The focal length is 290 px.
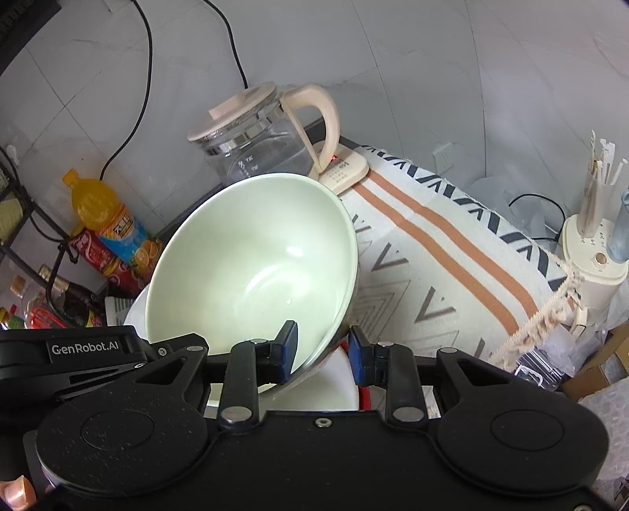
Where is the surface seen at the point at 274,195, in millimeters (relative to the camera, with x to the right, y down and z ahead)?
(-32, -42, 186)

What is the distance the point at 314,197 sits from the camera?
16.9 cm

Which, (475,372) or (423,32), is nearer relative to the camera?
(475,372)

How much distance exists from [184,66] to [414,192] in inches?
17.44

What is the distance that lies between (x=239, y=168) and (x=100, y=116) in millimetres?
303

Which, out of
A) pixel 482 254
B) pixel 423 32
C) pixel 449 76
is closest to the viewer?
pixel 482 254

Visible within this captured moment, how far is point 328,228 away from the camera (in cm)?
17.5

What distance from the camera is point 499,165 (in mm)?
882

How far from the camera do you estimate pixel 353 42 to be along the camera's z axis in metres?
0.495

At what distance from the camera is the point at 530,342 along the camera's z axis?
244 mm

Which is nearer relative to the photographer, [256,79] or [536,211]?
[256,79]

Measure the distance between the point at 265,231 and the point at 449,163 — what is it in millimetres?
838

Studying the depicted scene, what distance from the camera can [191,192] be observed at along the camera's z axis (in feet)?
1.761

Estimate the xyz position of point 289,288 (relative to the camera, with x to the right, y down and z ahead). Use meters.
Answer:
(-0.023, 0.020, 0.198)

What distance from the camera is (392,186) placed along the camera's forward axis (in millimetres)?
428

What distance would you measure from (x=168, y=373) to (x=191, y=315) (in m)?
0.122

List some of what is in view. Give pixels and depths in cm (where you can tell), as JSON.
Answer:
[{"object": "cream utensil holder", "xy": [590, 251]}, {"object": "striped cloth", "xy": [451, 267], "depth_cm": 31.0}]

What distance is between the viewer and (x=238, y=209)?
0.195m
